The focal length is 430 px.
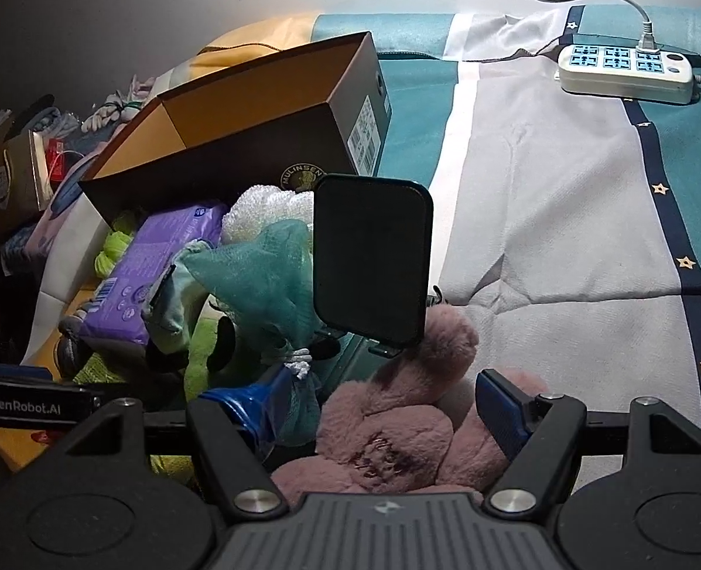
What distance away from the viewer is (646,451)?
0.060 metres

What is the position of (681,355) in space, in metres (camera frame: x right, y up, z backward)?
(0.202, -0.046, -0.210)

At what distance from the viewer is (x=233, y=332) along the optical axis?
9.41 inches

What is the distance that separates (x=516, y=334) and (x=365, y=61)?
31.9 cm

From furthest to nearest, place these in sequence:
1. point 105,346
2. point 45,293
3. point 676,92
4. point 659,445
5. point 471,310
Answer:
point 45,293
point 676,92
point 105,346
point 471,310
point 659,445

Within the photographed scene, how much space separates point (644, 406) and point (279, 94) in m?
0.555

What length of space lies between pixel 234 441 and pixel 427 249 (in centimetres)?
15.0

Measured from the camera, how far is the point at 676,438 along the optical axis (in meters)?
0.064

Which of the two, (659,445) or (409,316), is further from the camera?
(409,316)

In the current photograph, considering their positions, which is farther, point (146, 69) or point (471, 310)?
point (146, 69)

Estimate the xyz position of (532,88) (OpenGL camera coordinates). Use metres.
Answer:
(0.217, 0.239, -0.459)

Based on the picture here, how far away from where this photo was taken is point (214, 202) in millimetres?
380

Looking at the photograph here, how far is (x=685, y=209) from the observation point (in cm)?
27.6

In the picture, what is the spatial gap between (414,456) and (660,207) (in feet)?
0.921

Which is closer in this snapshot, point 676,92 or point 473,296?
point 473,296

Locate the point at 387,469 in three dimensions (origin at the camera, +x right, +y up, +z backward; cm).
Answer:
(1.7, -8.9, -19.7)

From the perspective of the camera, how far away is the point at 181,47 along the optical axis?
0.802m

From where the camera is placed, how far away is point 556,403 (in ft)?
0.286

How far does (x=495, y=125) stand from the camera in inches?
16.85

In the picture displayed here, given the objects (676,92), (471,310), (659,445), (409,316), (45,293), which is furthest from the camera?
(45,293)

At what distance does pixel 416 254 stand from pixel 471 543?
0.551 feet

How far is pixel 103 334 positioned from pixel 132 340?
4.0 cm

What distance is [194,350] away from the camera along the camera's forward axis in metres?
0.268
